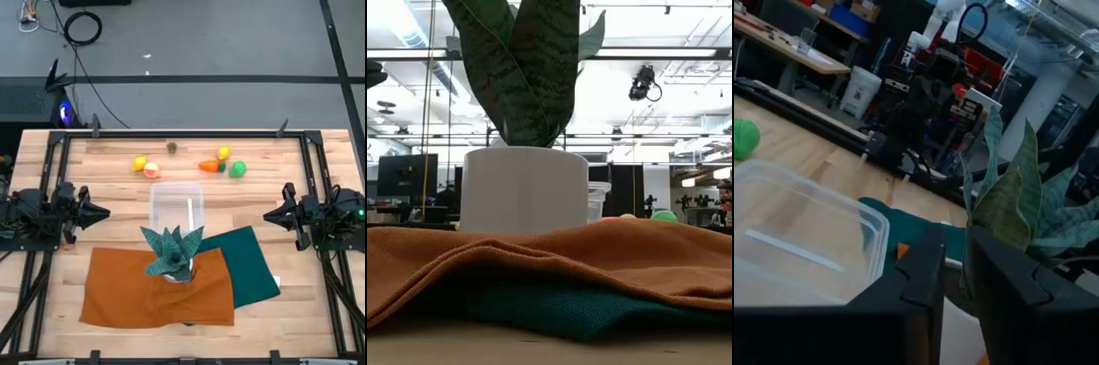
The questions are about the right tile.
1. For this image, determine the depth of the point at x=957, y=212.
752 millimetres
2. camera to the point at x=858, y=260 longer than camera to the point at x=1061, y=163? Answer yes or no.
no
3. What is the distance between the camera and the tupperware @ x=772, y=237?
372 millimetres
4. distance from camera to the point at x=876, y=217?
387 millimetres
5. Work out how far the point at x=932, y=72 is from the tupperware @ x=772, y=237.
402 millimetres
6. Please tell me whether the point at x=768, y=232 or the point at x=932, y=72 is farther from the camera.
the point at x=932, y=72
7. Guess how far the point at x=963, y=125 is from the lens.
601 millimetres
